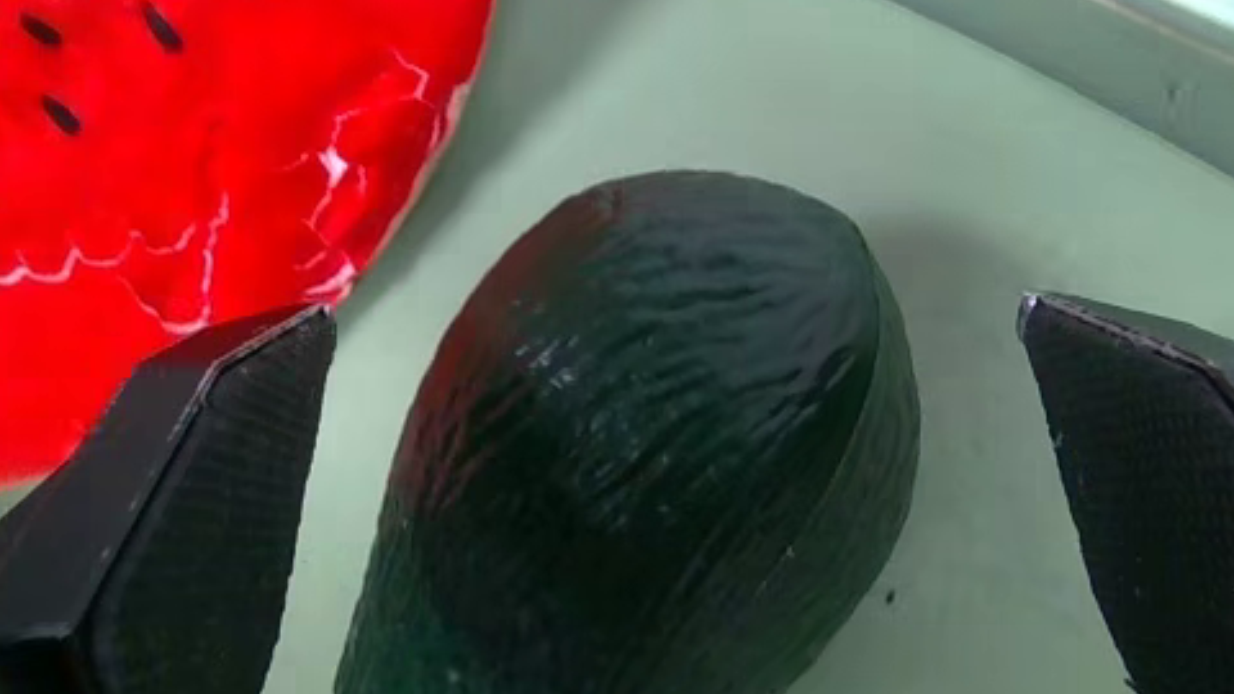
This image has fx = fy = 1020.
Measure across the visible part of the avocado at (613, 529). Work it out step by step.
Actual span ≈ 5.3 cm
Edge pixels: (392, 470), (864, 596)
Apparent span = sqrt((864 - 392)^2 + (596 - 470)^2) = 489 px
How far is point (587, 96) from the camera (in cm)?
16.8
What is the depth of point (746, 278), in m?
0.100
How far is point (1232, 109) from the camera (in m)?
0.138
